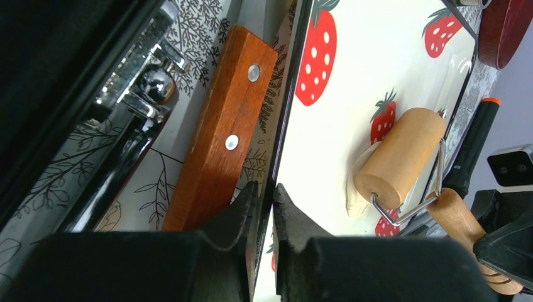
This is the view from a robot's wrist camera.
> I want to know how far the tan wooden roller at (387, 175) is from the camera.
around 22.6 cm
> How wide is the tan wooden roller at (387, 175), for grasping purposes?
around 4.3 cm
> How far is it from the tan wooden roller at (387, 175) over to the brown wooden handle at (212, 167)?
around 16.9 cm
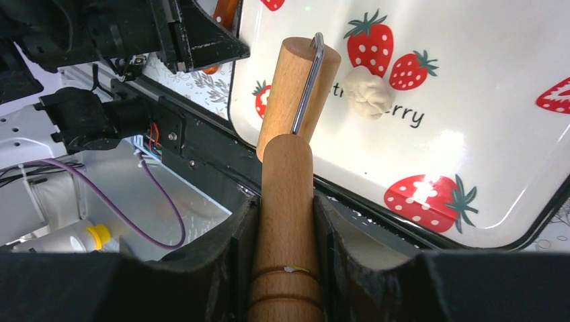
> I want to know how far the roller at (286, 296) is from the camera.
around 9.7 cm
> How wide is the dough at (365, 88), for grasping purposes?
around 5.4 cm
> How far is it from the dough at (365, 88) over to the tray at (458, 162)?
around 11.3 cm
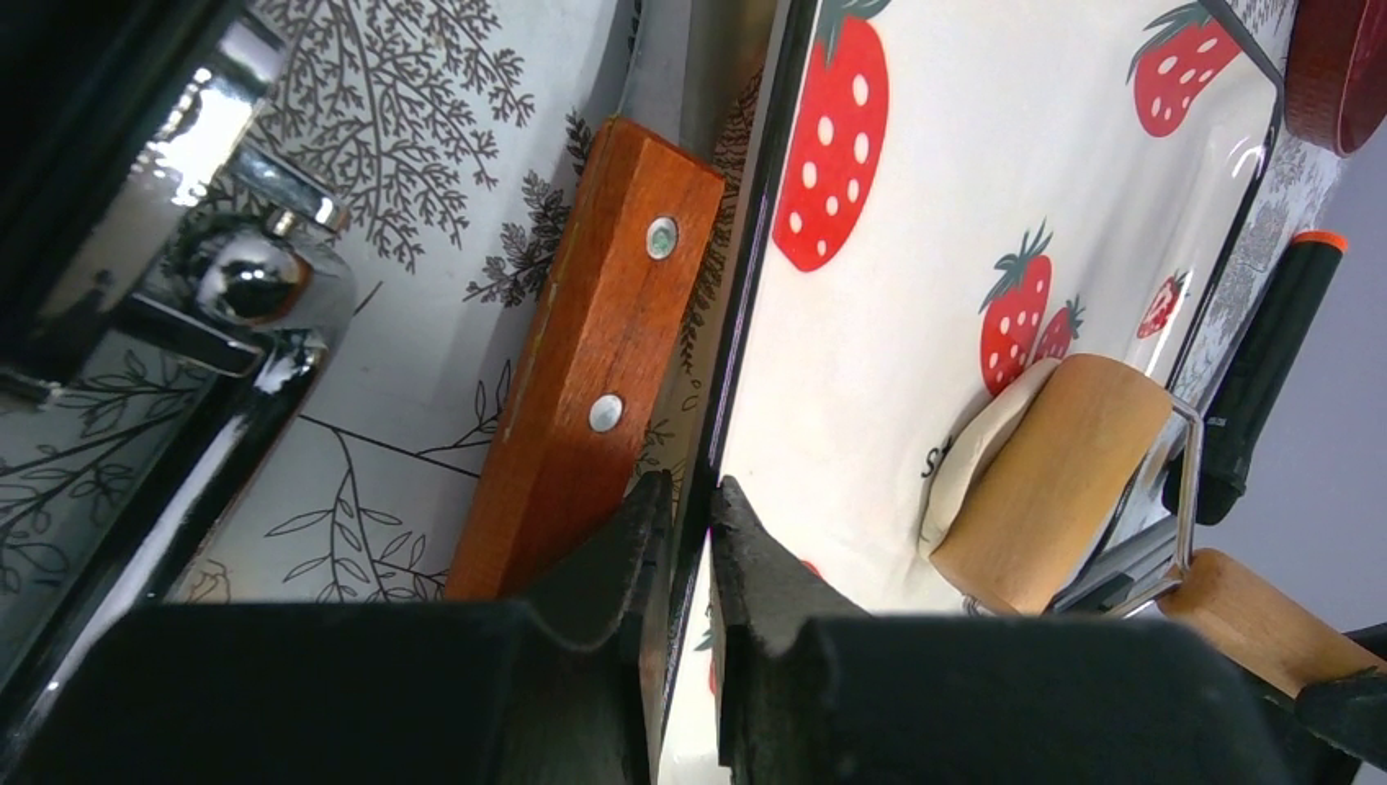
> I want to know how far the tan wooden roller at (1008, 555) is from the camera.
around 24.3 cm
> How far is it from the tan wooden roller at (1008, 555) over to the brown wooden handle at (614, 298)?
around 19.2 cm
